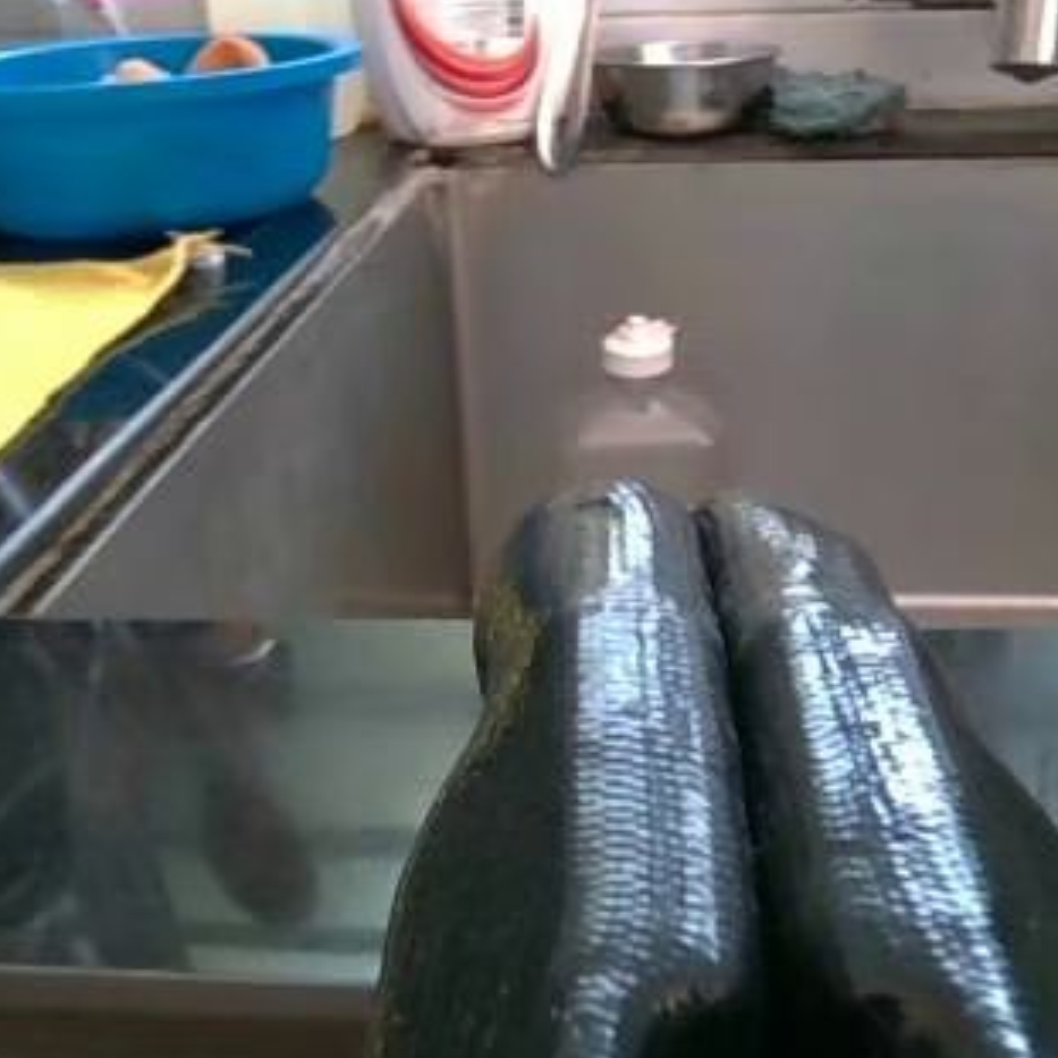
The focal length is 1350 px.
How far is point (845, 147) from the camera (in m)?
0.594
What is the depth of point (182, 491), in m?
0.307
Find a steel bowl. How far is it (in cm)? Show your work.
Pixel: (665, 86)
Edge pixels: (597, 90), (763, 90)
Size in pixels = 763 - 597 = 166 px
True size: about 7.5 cm
Distance = focal length * true size / size in pixels = 1350 * 7.5 / 166 = 61.0 cm
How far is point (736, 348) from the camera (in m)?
0.634
